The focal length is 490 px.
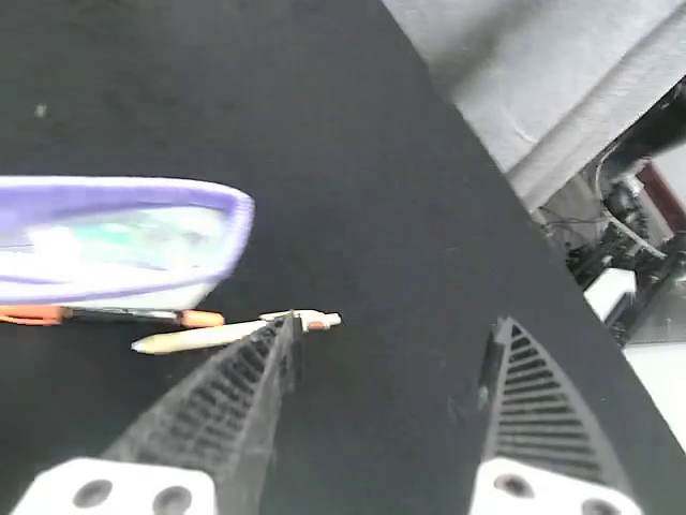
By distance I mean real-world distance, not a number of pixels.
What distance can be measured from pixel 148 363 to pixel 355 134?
0.26 meters

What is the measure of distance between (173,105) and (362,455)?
309mm

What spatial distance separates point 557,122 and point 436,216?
0.689 feet

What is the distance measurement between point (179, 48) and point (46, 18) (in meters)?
0.10

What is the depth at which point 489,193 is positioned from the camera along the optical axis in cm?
49.4

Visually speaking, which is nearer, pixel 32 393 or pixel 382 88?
pixel 32 393

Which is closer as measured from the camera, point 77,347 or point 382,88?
point 77,347

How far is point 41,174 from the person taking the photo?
33.4cm

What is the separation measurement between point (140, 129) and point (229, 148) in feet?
0.22

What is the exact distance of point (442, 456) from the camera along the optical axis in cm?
40.0

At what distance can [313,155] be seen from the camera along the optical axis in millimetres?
423

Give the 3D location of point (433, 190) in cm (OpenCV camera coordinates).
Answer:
(9.3, -5.9, 46.6)

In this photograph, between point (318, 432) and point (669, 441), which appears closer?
point (318, 432)

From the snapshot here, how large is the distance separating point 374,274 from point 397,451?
14.3cm

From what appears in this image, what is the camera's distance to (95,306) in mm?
325

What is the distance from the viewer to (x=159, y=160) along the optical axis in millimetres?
369

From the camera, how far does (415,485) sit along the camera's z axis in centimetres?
38.5

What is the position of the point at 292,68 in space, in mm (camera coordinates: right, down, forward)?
(-40, -164, 436)

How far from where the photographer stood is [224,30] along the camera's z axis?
417mm

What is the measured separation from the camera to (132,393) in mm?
324

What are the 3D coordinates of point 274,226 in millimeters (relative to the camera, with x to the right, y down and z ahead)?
(-50, -20, 392)
